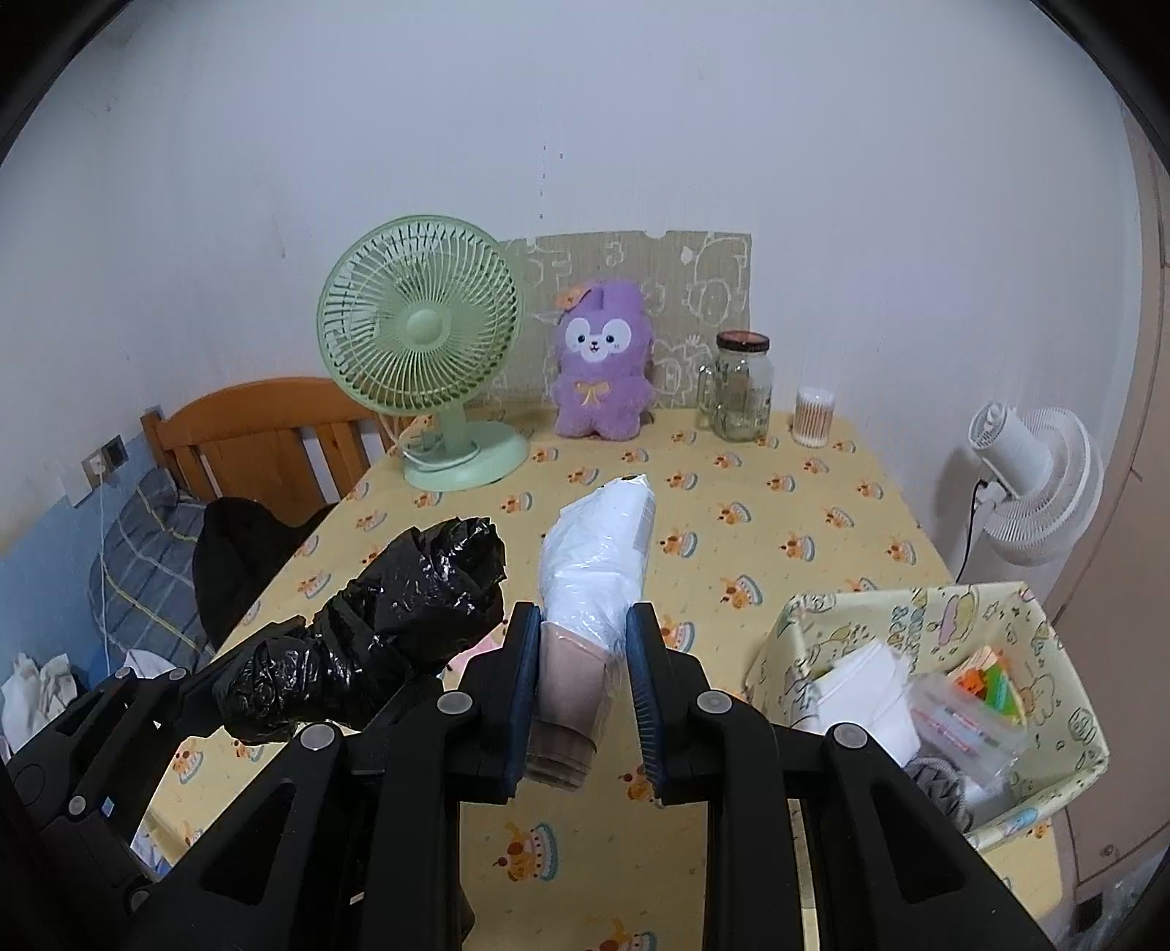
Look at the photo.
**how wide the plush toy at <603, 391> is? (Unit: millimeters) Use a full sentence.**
From the image, the width of the plush toy at <603, 391> is estimated at 119 millimeters.

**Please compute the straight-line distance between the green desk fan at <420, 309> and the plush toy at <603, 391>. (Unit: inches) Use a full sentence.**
Taking depth into account, the green desk fan at <420, 309> and the plush toy at <603, 391> are 10.8 inches apart.

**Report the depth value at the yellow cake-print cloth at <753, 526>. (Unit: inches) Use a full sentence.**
The camera sees the yellow cake-print cloth at <753, 526> at a depth of 17.1 inches.

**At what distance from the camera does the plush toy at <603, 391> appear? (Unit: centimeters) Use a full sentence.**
In camera coordinates, the plush toy at <603, 391> has a depth of 58.5 centimeters.

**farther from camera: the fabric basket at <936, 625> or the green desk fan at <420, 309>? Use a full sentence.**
Of the two, the fabric basket at <936, 625> and the green desk fan at <420, 309>, the farther is the green desk fan.

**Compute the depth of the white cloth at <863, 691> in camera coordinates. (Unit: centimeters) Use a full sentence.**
From the viewpoint of this photo, the white cloth at <863, 691> is 19.3 centimeters away.

